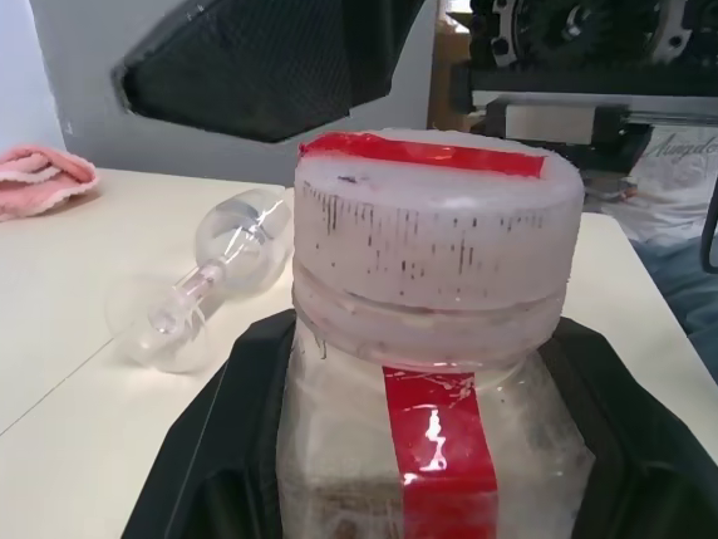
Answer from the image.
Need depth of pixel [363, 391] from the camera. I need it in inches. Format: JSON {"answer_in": 2.5}
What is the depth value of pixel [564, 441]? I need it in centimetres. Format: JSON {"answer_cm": 6.2}
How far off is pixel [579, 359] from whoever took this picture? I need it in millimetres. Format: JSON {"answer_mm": 69}
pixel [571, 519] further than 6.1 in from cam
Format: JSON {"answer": false}
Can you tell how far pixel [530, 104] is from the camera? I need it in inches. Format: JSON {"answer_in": 4.7}
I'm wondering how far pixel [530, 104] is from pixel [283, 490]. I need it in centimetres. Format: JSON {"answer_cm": 10.2}
